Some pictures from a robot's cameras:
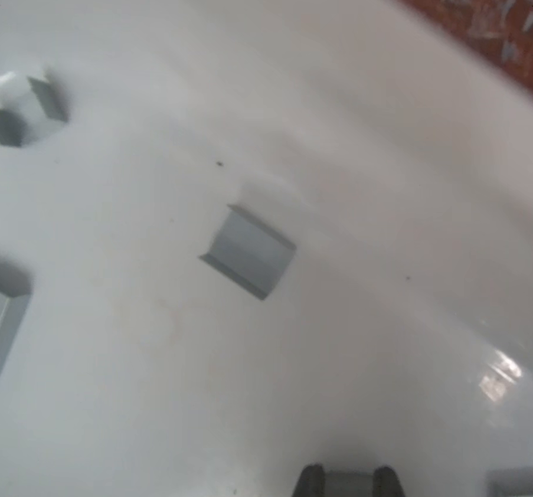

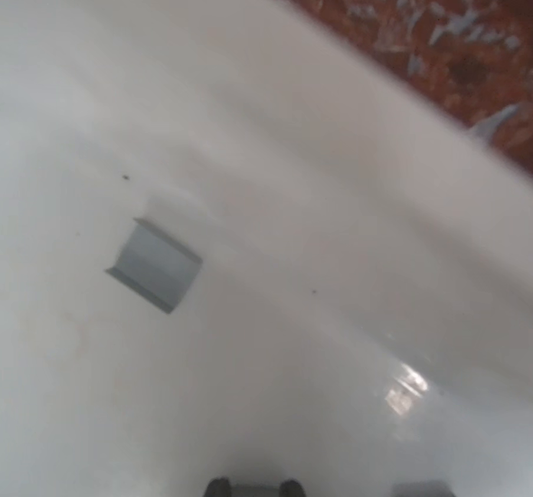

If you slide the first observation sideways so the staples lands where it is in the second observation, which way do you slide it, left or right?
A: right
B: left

B: left

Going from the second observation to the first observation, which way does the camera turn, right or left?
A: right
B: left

B: left

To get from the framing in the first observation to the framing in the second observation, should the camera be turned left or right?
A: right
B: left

A: right

